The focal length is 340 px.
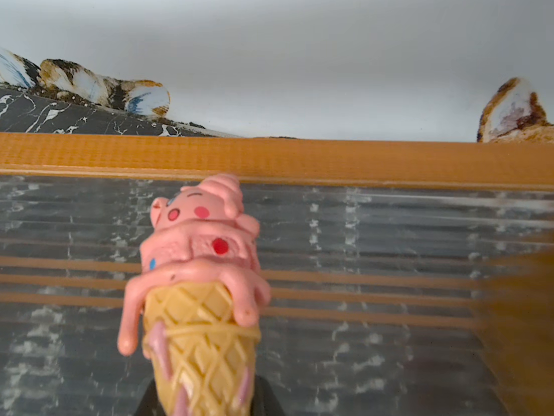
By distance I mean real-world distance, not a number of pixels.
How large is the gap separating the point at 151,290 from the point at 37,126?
0.400m

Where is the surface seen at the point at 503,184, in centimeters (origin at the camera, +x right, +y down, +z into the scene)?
(9.6, -1.0, 17.0)

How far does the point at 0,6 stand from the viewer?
1.141ft

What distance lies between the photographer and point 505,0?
0.947ft

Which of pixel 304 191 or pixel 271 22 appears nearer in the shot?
pixel 304 191

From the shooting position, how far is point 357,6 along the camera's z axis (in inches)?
11.92

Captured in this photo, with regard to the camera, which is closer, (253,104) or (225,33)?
(225,33)

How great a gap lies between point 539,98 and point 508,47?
58mm

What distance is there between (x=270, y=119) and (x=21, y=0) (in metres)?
0.320

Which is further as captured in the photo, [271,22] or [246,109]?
[246,109]

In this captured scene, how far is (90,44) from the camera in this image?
0.367 metres

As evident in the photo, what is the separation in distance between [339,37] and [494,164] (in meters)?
0.200

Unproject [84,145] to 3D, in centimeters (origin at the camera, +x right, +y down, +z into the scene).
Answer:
(-9.4, -2.8, 14.9)

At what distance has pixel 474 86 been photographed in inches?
13.35

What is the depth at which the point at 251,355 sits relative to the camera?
7.9 centimetres

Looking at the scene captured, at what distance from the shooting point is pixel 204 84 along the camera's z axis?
14.97 inches

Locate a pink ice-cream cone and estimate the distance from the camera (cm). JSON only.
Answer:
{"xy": [202, 313], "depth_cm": 7.5}

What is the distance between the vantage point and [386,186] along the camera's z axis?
159mm
